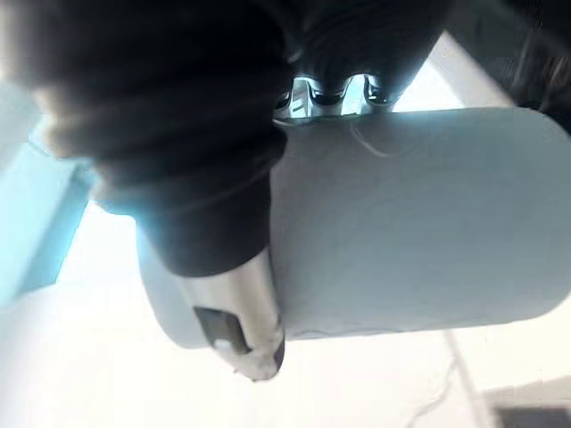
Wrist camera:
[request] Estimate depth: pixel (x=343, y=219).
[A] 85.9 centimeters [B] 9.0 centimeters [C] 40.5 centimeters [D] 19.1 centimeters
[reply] B
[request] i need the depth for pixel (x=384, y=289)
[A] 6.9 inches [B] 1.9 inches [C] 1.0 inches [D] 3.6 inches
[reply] D
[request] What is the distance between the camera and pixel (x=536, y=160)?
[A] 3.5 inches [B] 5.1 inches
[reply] A
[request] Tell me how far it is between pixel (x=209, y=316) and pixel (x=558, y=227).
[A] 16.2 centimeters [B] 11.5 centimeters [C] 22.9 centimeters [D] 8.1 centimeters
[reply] B
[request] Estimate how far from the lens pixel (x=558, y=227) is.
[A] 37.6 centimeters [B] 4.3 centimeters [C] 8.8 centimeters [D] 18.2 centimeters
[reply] C
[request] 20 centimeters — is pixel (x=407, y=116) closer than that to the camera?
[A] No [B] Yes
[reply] B
